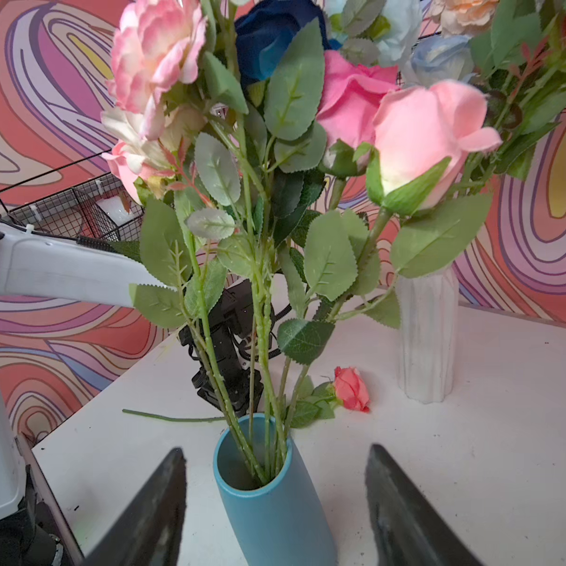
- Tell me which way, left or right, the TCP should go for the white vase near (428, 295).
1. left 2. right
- 2
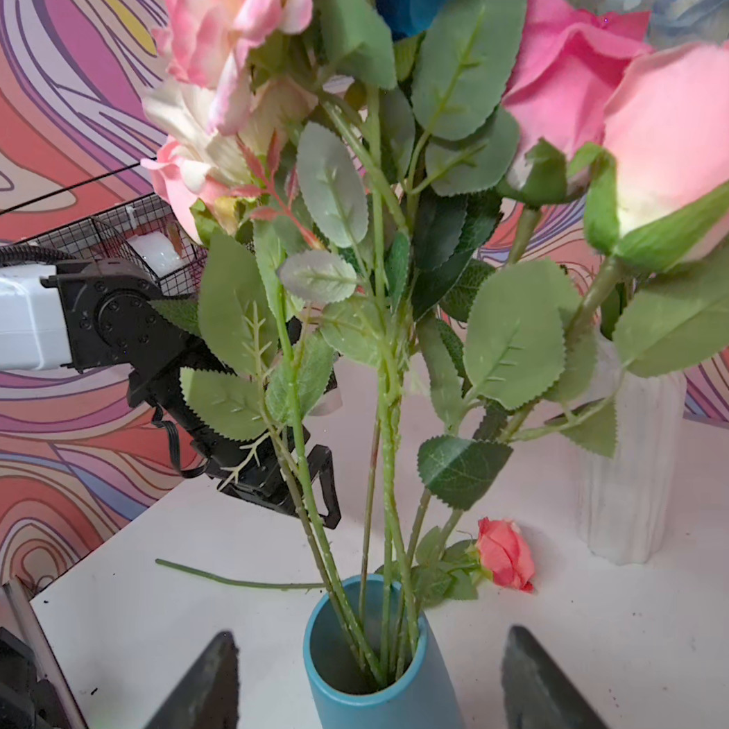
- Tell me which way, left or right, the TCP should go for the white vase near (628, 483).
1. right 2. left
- 1
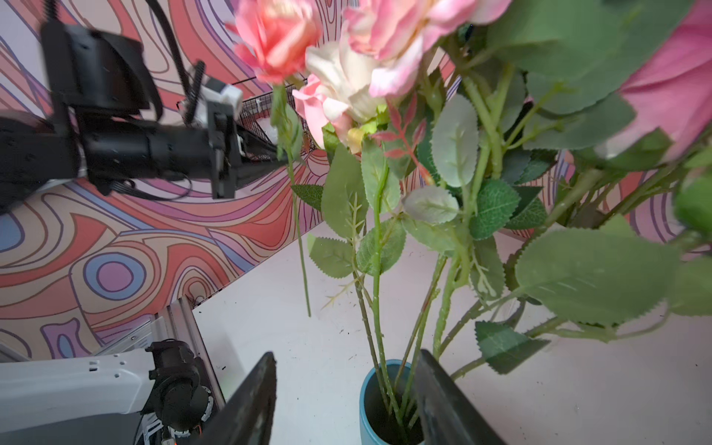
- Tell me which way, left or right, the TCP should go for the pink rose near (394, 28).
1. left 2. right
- 2
